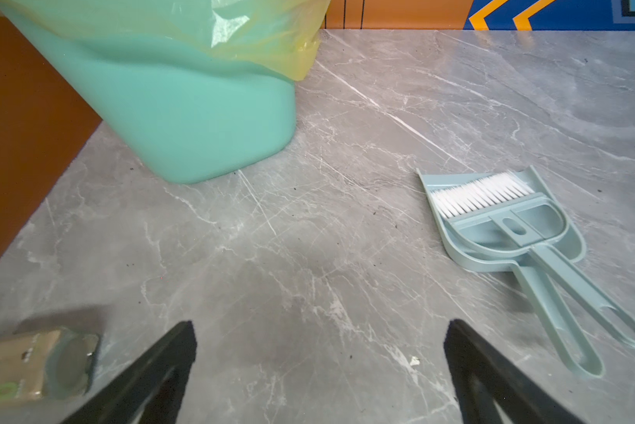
How far apart sideways are the gripper tips and the dustpan handle at (553, 313), and in what direction?
right 17.8 cm
How far is the dustpan handle at (553, 313) beyond where the jaws currently end, along the gripper axis?
7.3 cm
